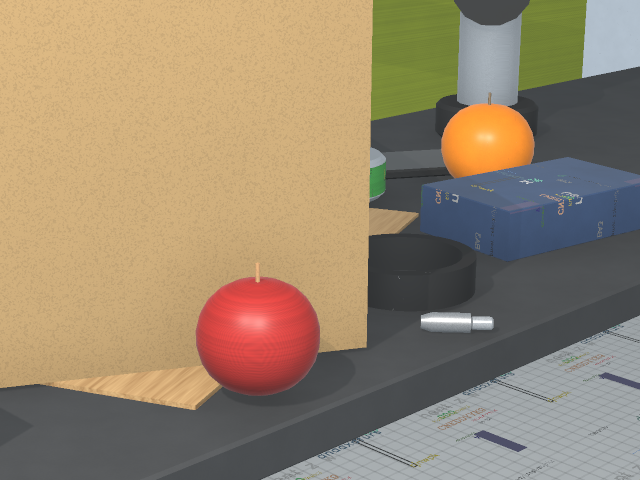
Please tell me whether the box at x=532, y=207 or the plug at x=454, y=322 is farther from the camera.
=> box
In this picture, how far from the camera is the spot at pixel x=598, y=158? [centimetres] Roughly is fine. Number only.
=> 128
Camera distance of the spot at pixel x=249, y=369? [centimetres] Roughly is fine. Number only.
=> 69
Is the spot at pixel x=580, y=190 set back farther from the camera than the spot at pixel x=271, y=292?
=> Yep.
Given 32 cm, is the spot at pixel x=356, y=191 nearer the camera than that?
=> Nope.
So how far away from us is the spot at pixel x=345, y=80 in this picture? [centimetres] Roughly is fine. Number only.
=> 74
